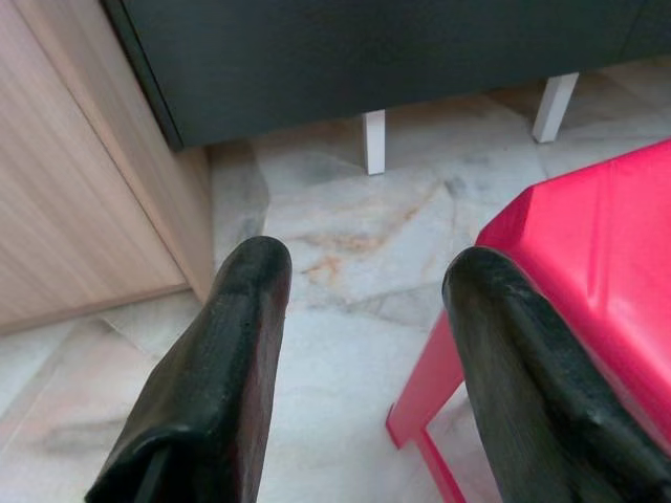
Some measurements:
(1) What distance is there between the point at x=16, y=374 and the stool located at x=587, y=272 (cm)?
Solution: 85.2 centimeters
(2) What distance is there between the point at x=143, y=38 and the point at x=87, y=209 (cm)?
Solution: 23.2 centimeters
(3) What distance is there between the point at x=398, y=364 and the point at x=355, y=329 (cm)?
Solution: 9.2 centimeters
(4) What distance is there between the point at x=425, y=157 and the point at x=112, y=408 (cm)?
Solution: 78.3 centimeters
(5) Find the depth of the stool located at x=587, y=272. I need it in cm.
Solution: 20.6 centimeters
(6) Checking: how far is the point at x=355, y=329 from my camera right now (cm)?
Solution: 71.7 centimeters
